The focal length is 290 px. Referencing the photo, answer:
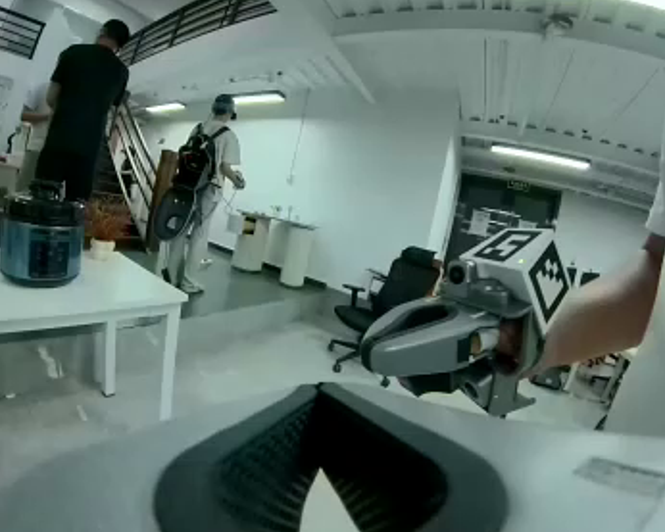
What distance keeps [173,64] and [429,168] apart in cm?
383.2

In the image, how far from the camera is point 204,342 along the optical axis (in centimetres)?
203.7

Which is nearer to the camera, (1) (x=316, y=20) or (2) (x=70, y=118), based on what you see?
(2) (x=70, y=118)

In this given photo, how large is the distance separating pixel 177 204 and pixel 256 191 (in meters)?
2.153

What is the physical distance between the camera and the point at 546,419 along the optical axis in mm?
1948

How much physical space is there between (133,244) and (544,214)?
636.0 centimetres

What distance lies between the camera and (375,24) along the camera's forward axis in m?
1.839

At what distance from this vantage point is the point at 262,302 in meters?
2.586

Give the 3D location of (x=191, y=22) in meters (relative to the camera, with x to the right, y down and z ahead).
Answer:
(-1.975, -3.513, 3.055)

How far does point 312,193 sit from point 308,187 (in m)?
0.100

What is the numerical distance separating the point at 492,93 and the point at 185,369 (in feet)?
12.455

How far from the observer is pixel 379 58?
2514 mm

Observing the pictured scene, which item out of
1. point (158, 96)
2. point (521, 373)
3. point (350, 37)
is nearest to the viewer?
point (521, 373)

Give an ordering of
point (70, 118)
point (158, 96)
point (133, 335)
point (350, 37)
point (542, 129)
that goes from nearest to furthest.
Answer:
point (70, 118), point (133, 335), point (350, 37), point (542, 129), point (158, 96)

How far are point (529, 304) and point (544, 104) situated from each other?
3524 millimetres

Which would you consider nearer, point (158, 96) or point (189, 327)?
point (189, 327)

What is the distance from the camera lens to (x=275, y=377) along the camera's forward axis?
77.87 inches

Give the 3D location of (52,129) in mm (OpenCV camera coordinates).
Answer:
(-1583, -766, 1114)

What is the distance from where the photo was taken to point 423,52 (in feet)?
7.396

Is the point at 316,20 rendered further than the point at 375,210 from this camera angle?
No

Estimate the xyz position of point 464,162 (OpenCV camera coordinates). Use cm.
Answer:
(215.1, -165.1, 434.2)

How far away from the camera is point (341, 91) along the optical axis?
11.071 ft

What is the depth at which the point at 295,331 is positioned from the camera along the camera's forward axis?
2.828 metres
